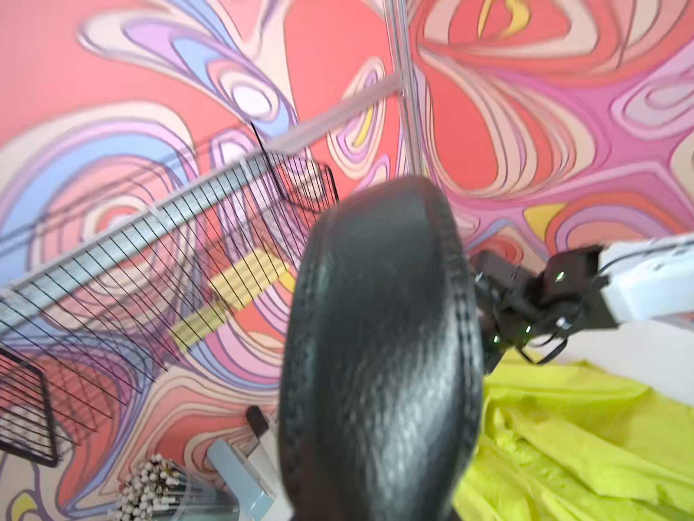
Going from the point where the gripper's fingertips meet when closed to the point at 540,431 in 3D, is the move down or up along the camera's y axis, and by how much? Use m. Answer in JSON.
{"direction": "down", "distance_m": 0.177}

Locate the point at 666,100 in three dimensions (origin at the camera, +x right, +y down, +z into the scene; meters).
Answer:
(0.496, -0.233, 0.406)

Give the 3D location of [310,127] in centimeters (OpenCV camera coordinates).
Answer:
(-6.3, -22.6, 53.4)

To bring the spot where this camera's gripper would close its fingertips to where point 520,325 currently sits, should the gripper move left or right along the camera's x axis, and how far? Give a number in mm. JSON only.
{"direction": "right", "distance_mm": 222}

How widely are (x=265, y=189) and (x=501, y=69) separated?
504 millimetres

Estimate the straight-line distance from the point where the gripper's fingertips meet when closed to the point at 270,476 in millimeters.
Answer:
594

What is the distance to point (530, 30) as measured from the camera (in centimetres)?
47.5

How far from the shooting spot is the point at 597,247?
0.308 metres

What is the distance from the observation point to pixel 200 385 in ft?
1.800

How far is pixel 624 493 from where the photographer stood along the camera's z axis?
13.46 inches

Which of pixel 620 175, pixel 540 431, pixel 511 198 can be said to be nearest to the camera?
pixel 540 431

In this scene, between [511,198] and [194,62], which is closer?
[194,62]

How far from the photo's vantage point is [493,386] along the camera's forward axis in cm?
46.6

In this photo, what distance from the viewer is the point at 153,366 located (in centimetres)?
48.7

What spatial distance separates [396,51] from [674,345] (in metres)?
0.792

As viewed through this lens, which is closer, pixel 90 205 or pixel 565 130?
pixel 90 205

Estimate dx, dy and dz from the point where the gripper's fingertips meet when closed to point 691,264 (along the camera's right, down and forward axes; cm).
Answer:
(29.3, -4.6, 13.4)

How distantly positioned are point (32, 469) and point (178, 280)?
27.0 cm

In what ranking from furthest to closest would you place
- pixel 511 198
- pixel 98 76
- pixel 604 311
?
pixel 511 198 → pixel 98 76 → pixel 604 311

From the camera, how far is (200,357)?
0.538 m

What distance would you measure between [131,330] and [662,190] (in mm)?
900

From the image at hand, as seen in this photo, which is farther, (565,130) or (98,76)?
(565,130)

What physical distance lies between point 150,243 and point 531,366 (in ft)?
2.038

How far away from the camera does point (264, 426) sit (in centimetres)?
58.5

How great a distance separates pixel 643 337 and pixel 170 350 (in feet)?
2.840

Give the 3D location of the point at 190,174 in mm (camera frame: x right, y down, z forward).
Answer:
(-232, -122, 457)

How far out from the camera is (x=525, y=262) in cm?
75.3
